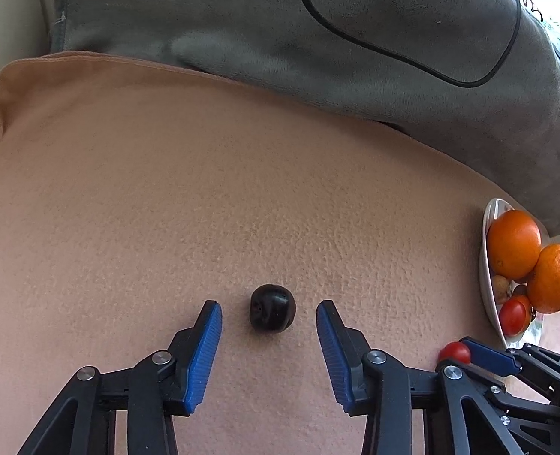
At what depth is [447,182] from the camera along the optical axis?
0.227 metres

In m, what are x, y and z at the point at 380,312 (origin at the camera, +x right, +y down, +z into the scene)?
(0.065, 0.053, 0.153)

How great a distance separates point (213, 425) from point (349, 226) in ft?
0.470

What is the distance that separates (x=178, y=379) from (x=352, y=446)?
0.123 metres

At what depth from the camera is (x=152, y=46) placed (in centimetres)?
15.5

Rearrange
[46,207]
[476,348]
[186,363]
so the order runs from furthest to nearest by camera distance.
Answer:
1. [476,348]
2. [46,207]
3. [186,363]

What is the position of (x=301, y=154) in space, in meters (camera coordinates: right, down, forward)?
(0.015, -0.051, 0.180)

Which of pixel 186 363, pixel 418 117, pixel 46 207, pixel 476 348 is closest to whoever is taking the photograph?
pixel 186 363

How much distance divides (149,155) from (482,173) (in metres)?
0.335

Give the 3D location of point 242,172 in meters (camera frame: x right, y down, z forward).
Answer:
(-0.023, -0.034, 0.160)

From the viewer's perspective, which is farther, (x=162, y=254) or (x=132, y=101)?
(x=132, y=101)

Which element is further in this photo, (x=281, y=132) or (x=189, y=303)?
(x=281, y=132)

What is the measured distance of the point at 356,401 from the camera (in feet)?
0.199

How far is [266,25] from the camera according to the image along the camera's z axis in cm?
14.2

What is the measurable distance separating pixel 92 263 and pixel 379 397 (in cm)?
14.1

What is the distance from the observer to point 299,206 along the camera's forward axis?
163 millimetres

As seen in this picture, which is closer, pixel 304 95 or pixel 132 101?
pixel 132 101

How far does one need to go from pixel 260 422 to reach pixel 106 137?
0.637ft

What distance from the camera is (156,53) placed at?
0.518 feet

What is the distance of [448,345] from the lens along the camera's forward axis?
153 millimetres

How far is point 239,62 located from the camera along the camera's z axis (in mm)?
166

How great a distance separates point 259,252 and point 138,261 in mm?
66

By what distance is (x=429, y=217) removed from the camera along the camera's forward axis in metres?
0.200
